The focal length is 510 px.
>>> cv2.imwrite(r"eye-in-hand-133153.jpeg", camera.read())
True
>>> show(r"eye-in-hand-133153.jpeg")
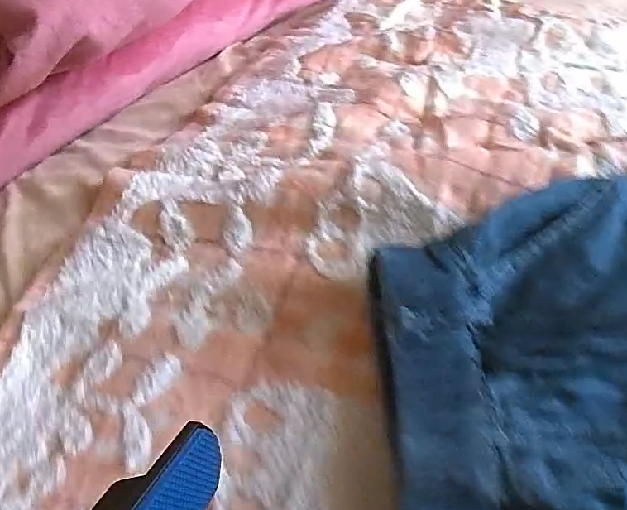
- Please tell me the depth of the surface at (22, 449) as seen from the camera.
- 19.6cm
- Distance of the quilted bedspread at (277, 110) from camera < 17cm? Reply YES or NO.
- NO
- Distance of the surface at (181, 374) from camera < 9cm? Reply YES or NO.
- NO
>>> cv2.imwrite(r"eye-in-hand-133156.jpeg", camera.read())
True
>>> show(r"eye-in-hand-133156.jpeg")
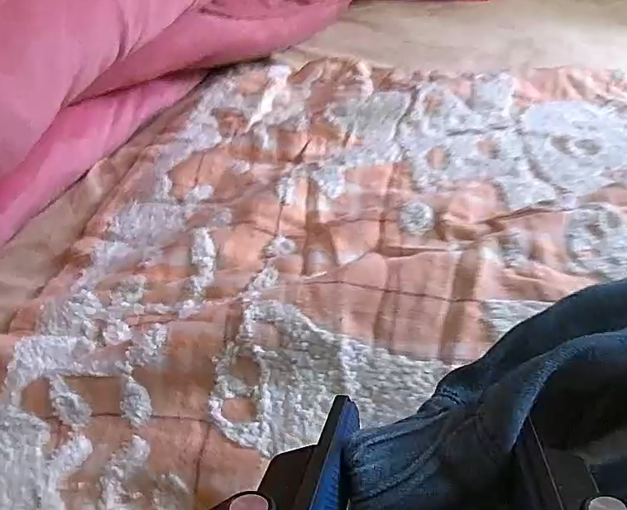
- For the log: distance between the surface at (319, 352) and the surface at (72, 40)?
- 23.6cm
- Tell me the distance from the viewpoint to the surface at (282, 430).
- 20.8cm
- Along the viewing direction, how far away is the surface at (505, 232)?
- 28.4cm
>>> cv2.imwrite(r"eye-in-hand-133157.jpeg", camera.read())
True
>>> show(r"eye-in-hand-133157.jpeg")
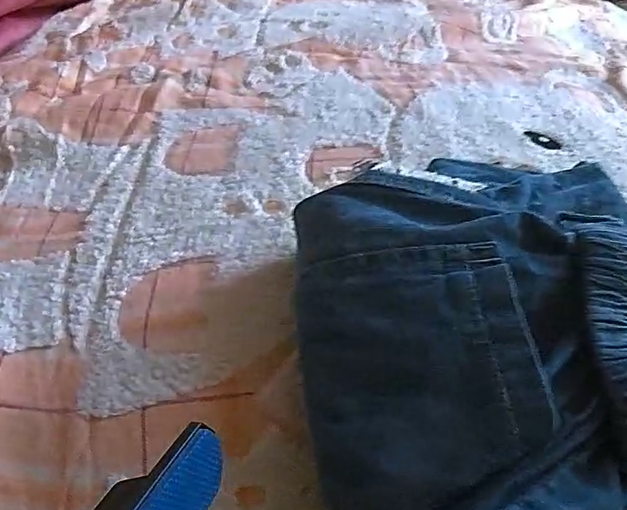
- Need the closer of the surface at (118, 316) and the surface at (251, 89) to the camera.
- the surface at (118, 316)
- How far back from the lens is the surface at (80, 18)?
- 54.2cm
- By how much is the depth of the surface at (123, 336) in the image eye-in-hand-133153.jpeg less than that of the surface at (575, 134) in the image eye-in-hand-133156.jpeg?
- 16.5cm
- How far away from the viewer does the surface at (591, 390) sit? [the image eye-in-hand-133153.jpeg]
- 17.0cm
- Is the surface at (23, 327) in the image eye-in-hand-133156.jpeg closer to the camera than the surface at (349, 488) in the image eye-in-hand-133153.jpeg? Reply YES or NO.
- NO
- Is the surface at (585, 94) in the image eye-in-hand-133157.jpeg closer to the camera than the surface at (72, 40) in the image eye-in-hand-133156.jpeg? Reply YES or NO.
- NO
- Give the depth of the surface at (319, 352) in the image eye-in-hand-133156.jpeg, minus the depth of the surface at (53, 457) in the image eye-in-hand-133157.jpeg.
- 4.8cm
